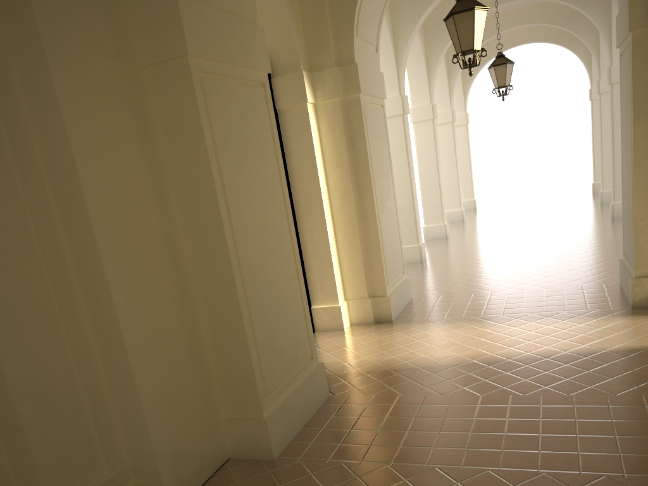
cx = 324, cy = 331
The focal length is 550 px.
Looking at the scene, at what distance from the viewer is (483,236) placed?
643 inches

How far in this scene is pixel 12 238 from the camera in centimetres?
376

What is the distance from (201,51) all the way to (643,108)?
18.9ft

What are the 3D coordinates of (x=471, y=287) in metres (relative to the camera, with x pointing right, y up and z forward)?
(2.81, 0.84, 10.59)

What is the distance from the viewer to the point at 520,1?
594 inches

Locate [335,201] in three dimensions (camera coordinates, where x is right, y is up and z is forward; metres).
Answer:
(0.19, 2.08, 8.89)

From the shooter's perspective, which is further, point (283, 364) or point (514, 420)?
point (283, 364)

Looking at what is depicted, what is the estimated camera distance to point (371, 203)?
878cm

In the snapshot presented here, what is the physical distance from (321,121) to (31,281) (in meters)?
5.87

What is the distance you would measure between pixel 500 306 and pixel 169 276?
5982 mm

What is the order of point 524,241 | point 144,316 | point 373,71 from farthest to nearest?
1. point 524,241
2. point 373,71
3. point 144,316

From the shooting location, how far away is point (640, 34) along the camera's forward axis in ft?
22.6

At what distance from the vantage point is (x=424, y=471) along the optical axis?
183 inches

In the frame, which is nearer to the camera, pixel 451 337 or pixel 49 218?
pixel 49 218

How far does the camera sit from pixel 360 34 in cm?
837

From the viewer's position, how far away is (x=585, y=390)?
18.4ft

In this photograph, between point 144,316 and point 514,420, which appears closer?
point 144,316

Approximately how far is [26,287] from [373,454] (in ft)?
10.3

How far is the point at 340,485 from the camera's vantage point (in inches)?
183

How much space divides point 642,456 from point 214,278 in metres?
3.80

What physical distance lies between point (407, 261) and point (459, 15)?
27.4ft

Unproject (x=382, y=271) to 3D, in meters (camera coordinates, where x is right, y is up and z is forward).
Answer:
(0.96, 0.98, 9.08)

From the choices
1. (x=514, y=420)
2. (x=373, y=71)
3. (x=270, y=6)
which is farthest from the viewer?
(x=373, y=71)
